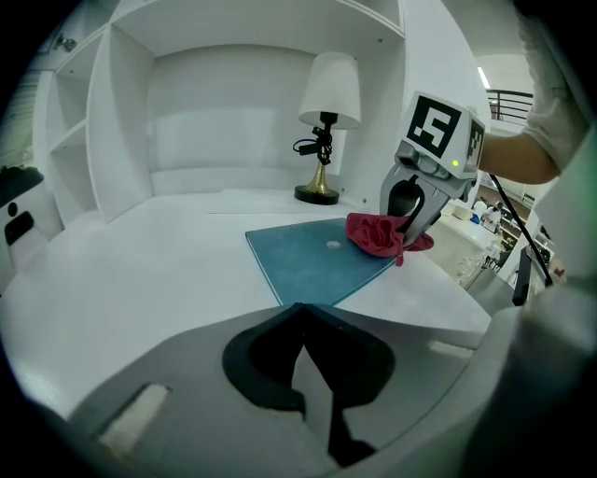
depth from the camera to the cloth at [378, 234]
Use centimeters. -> I'd estimate 17 centimeters.
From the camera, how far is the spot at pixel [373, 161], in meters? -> About 0.34 meters from the camera.
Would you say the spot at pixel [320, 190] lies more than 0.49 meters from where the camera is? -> No
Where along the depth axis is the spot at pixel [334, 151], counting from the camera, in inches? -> Estimated at 18 inches.
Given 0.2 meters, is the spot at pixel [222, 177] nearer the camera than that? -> No
